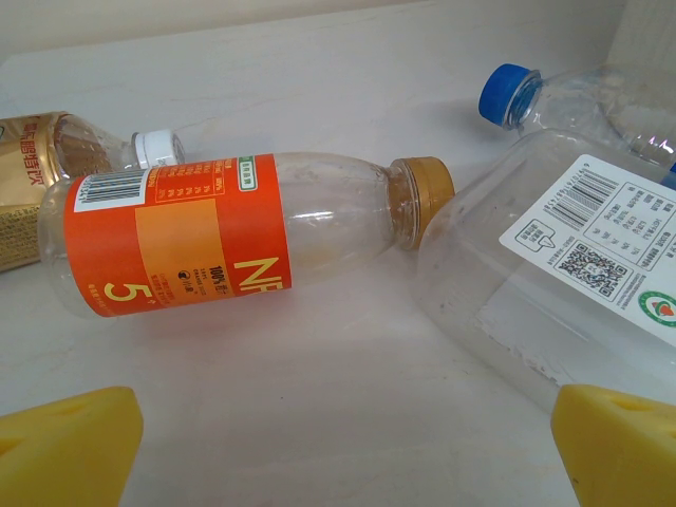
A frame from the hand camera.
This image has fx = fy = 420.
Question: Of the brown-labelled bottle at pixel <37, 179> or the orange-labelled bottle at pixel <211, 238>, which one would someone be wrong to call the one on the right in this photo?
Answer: the brown-labelled bottle

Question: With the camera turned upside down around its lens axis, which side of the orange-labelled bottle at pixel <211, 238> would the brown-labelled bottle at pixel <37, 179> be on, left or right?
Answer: right

